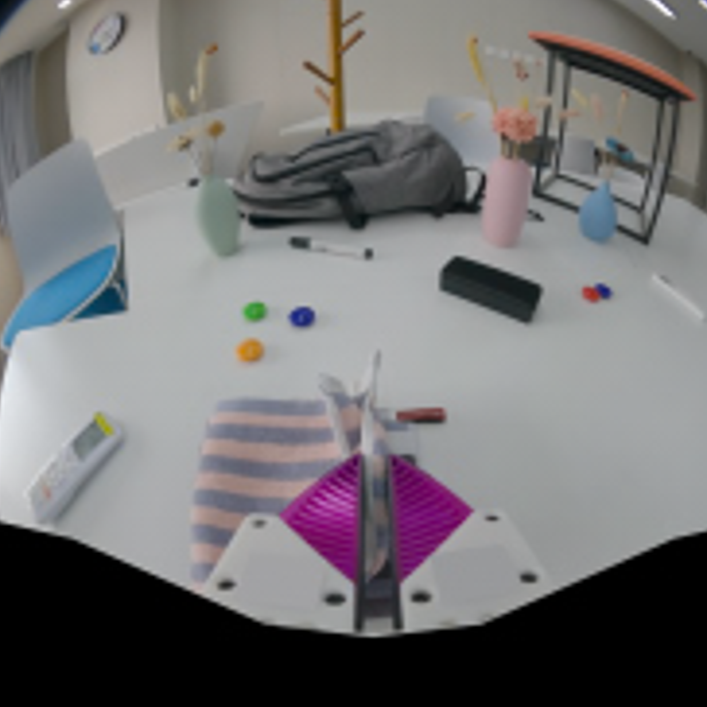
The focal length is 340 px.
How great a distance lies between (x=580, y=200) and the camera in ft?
2.376

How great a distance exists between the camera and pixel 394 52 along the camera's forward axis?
1687mm

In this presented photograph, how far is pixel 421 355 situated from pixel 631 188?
54.94 inches

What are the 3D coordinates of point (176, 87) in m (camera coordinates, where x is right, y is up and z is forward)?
(-1.395, 1.955, 1.669)

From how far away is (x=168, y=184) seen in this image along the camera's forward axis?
48.11 inches

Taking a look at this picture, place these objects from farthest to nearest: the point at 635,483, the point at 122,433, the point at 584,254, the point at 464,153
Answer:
the point at 464,153 → the point at 584,254 → the point at 122,433 → the point at 635,483

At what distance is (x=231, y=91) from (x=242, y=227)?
214.6 cm

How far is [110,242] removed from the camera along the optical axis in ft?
2.620

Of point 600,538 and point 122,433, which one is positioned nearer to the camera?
point 600,538

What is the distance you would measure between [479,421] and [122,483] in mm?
343

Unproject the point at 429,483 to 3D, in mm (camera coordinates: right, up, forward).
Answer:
(29, -51, 124)

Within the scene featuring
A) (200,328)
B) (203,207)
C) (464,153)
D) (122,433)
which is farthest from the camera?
(464,153)

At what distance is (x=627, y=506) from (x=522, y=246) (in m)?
0.467

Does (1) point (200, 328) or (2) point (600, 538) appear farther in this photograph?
(1) point (200, 328)

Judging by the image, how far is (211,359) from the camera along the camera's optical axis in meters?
0.363

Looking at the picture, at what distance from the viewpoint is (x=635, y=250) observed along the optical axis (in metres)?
0.533

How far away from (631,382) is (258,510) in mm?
405

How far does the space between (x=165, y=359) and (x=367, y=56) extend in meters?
2.520

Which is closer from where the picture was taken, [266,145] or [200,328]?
[200,328]

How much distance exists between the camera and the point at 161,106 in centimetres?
152.9

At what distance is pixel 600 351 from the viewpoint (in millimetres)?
336

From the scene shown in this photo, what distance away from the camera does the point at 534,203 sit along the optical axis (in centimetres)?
68.1

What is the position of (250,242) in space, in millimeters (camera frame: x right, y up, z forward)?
(-186, 194, 567)
